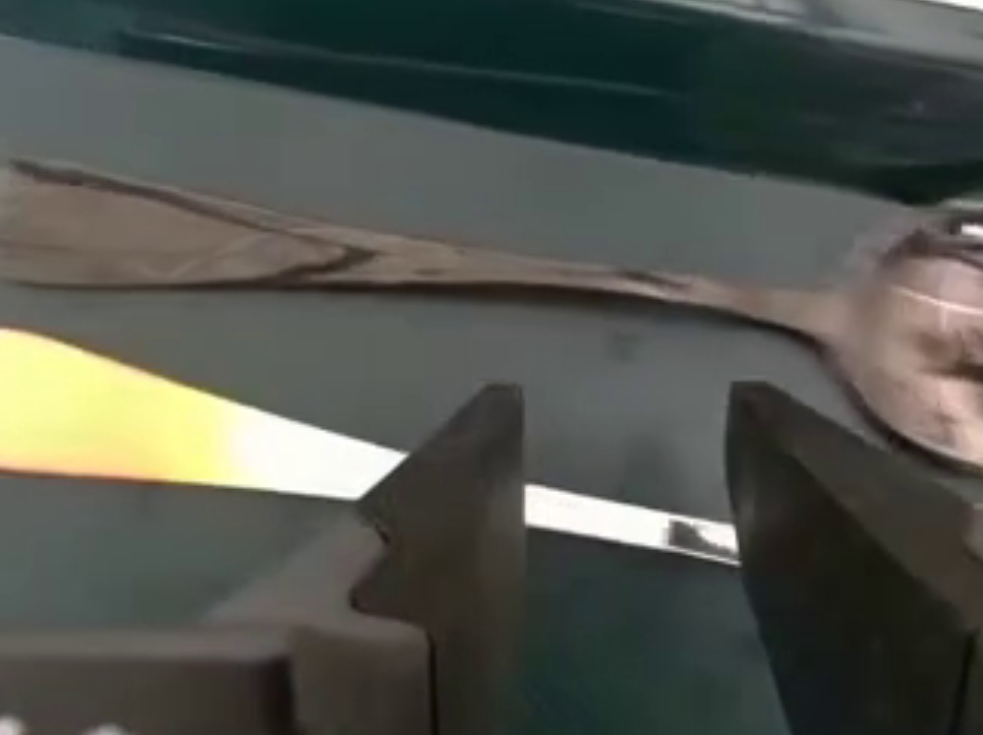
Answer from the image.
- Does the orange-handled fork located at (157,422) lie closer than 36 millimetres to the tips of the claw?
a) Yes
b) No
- b
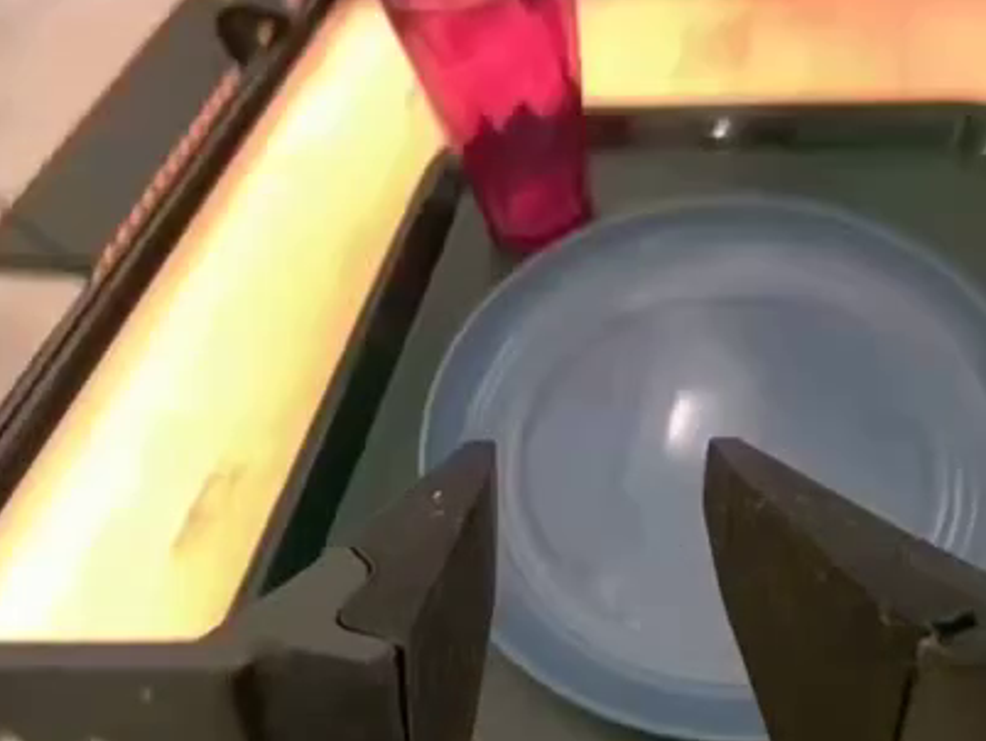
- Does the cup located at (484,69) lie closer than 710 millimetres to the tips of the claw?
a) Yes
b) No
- a
